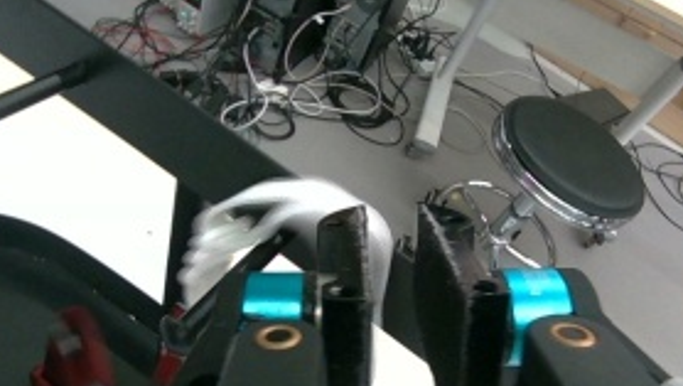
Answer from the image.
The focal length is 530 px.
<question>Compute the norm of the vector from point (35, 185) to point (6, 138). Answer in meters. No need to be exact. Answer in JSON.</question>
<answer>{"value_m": 0.04}</answer>
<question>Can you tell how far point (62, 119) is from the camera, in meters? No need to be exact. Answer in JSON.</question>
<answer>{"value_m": 0.36}</answer>
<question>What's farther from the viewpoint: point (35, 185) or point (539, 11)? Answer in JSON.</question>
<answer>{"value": "point (539, 11)"}</answer>
